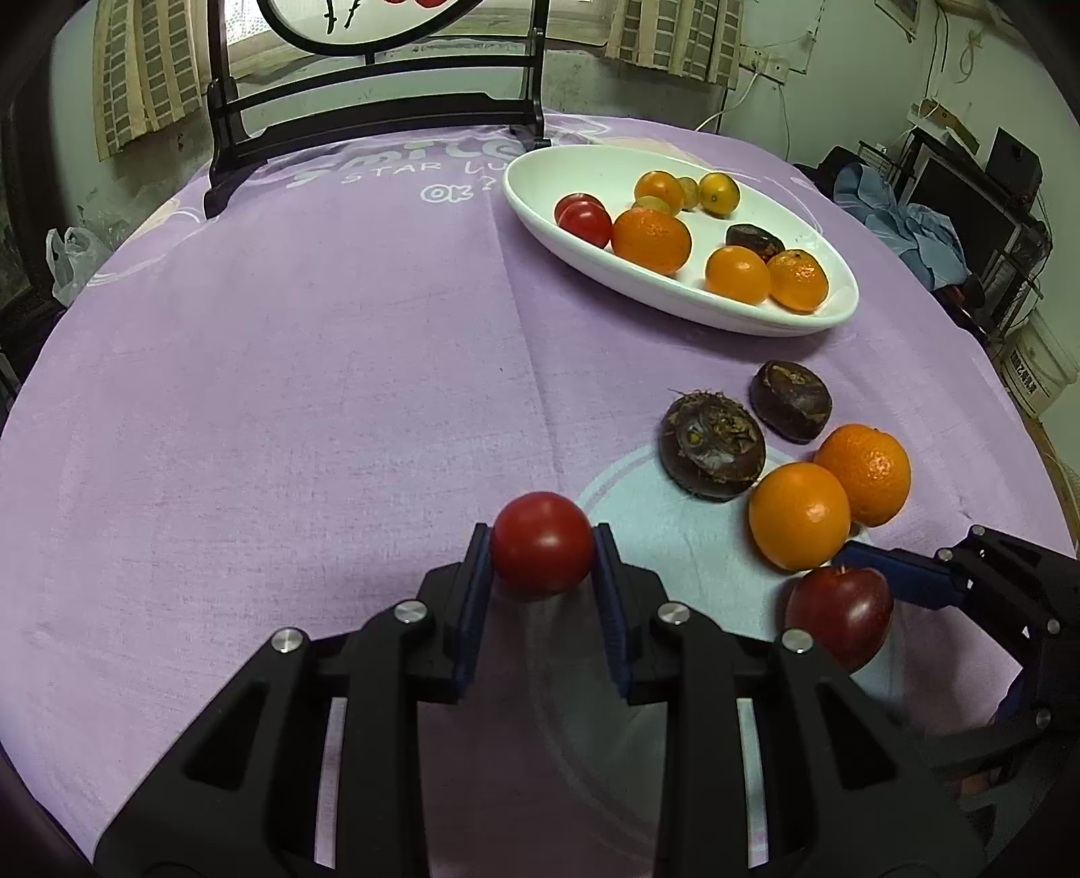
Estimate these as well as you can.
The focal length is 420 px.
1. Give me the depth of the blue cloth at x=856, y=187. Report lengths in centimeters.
~73.0 cm
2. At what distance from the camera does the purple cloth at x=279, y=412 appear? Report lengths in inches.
~5.7 in
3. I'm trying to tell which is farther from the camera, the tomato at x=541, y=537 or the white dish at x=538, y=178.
the white dish
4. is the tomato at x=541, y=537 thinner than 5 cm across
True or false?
true
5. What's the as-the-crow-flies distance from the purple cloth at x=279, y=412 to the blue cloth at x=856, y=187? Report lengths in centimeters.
~129.9 cm
